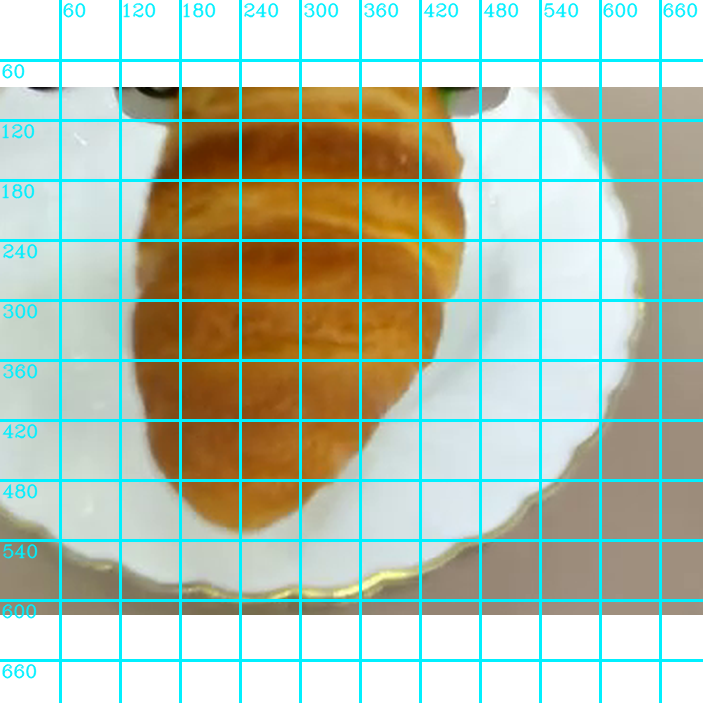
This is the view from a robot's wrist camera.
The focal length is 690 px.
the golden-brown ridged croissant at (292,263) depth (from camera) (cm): 9.3
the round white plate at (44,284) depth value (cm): 17.9
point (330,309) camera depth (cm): 9.4
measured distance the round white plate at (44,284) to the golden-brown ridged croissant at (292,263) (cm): 11.6
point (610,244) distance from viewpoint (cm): 20.0
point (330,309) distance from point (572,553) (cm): 10.6
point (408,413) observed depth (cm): 16.9
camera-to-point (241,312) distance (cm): 9.3
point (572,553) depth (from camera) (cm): 16.3
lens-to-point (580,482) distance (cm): 17.3
